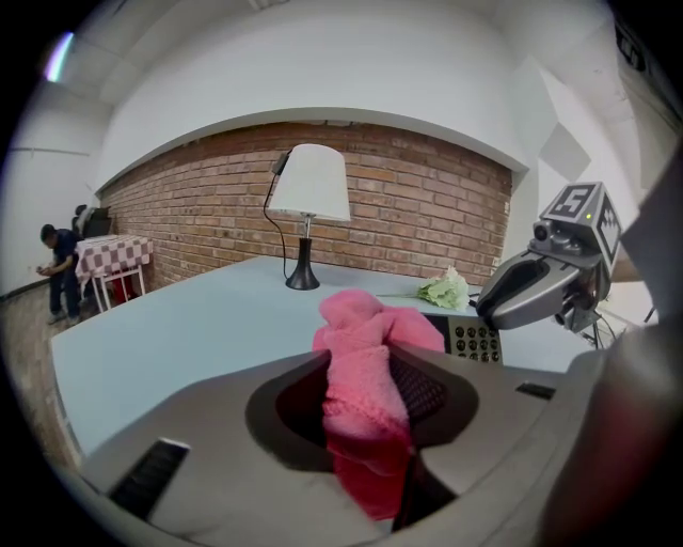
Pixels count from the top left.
[request] Which is the more distant of the spot at pixel 366,266 and the spot at pixel 329,313?
[reply] spot at pixel 366,266
[request] Which is the more distant of the spot at pixel 270,353 and the spot at pixel 476,160?
[reply] spot at pixel 476,160
[request] Which is the more distant of the spot at pixel 328,209 and the spot at pixel 323,238?
[reply] spot at pixel 323,238
[request] How far is the spot at pixel 269,140 from where the picture was taken? Give it in millimeters.
[reply] 627
[request] Give an estimate of the distance between the spot at pixel 269,140 and the spot at pixel 329,313. Give it in millimeters.
[reply] 939
